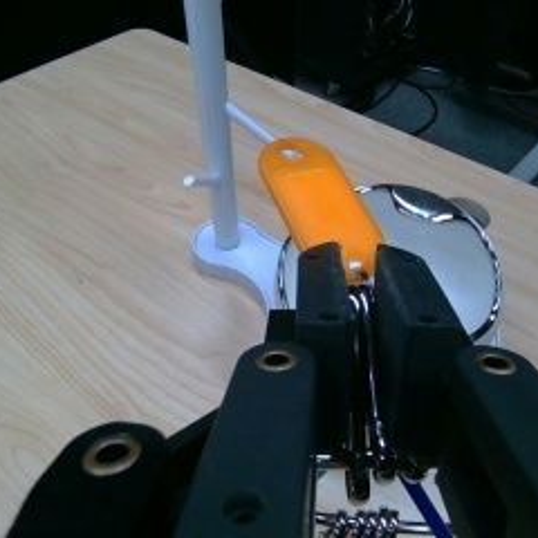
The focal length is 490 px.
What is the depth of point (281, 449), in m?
0.056
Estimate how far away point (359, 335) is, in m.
0.100
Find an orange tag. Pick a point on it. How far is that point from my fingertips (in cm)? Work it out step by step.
Where the fingertips would meet: pixel (356, 297), depth ≈ 11.2 cm
Orange tag: pixel (319, 202), depth ≈ 17.3 cm
Forward = object depth - fingertip depth = 17.3 - 11.2 = 6.1 cm
Right of the fingertips ≈ -0.8 cm
Down from the fingertips ≈ -3.0 cm
Distance = sqrt(forward^2 + right^2 + down^2) = sqrt(6.1^2 + (-0.8)^2 + (-3.0)^2) = 6.8 cm
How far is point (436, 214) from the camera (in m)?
0.283
